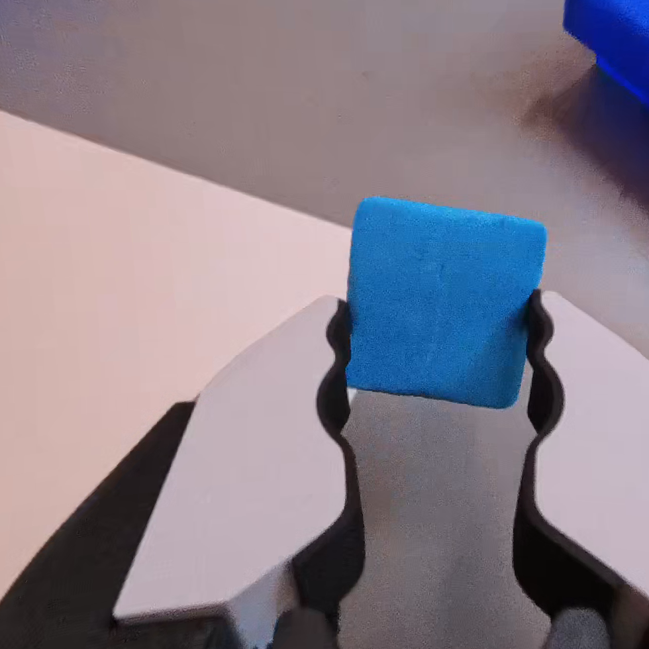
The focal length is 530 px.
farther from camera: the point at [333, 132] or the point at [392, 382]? the point at [333, 132]
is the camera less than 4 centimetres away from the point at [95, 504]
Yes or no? no
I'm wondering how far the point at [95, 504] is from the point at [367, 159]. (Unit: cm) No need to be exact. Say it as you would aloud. twenty-one centimetres
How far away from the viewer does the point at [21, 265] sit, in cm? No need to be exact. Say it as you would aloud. twenty-nine centimetres
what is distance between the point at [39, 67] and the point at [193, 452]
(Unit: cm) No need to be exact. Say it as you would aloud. thirty-three centimetres
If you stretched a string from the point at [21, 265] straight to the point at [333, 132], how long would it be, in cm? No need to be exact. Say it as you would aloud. sixteen centimetres
